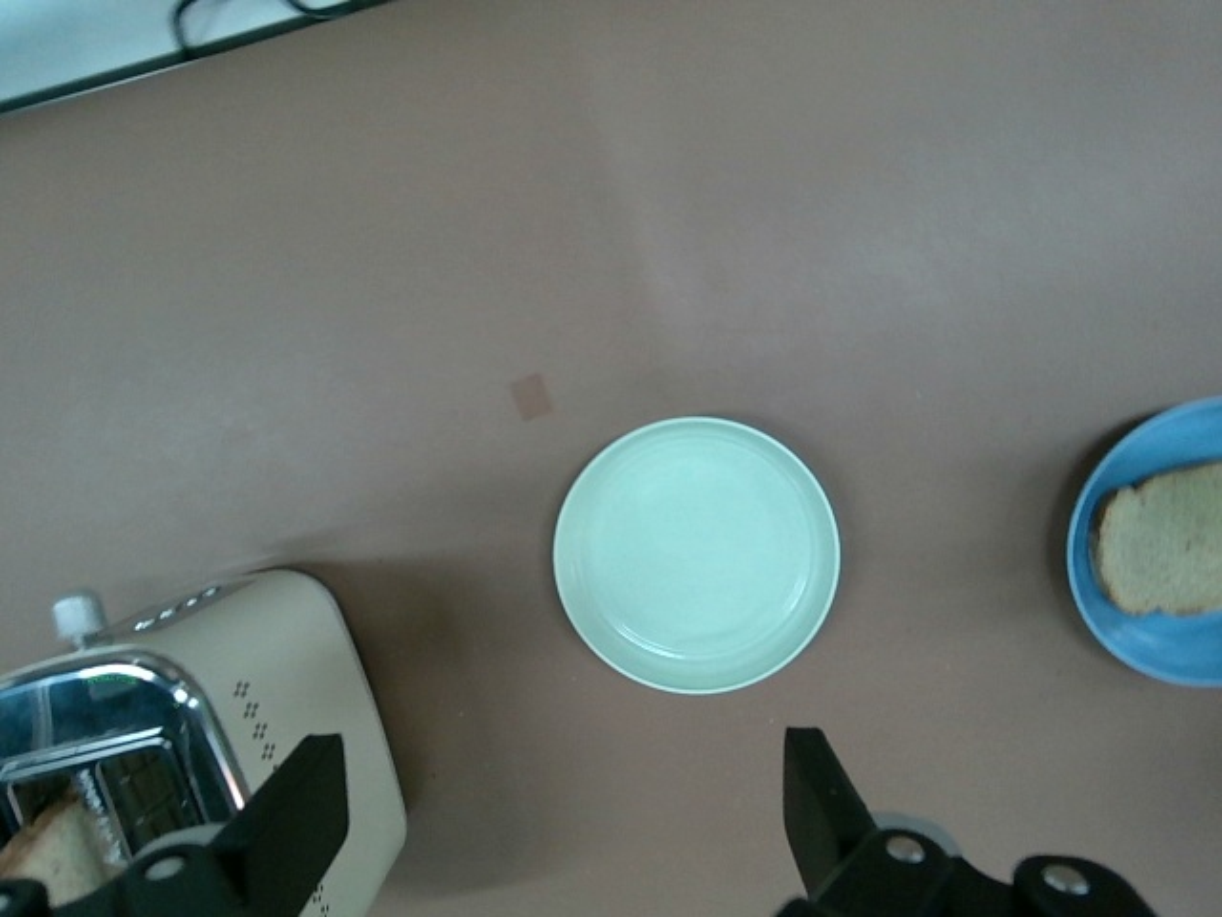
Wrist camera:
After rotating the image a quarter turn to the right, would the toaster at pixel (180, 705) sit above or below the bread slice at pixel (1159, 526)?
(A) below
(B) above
B
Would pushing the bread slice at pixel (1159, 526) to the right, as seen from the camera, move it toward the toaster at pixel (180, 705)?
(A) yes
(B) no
B
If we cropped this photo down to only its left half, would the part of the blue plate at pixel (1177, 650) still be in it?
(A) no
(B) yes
A
